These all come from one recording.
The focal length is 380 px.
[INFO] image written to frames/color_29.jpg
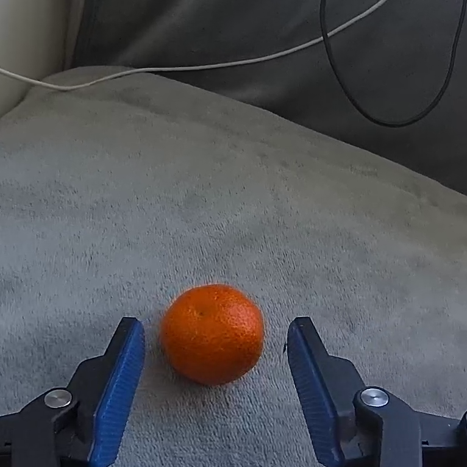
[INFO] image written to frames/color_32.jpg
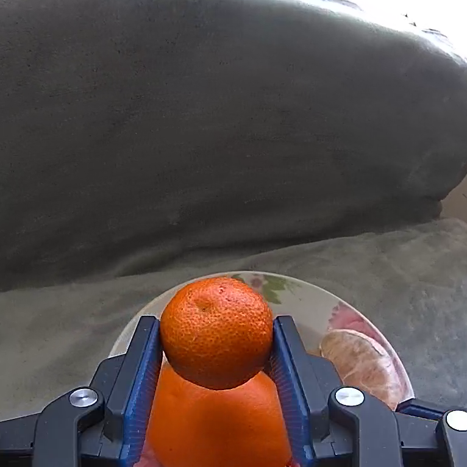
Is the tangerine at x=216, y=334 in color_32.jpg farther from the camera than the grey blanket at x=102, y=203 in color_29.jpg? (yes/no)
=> no
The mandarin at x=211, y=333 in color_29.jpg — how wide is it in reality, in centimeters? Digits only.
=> 3.7
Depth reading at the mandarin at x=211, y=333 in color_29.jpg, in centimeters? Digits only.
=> 12.0
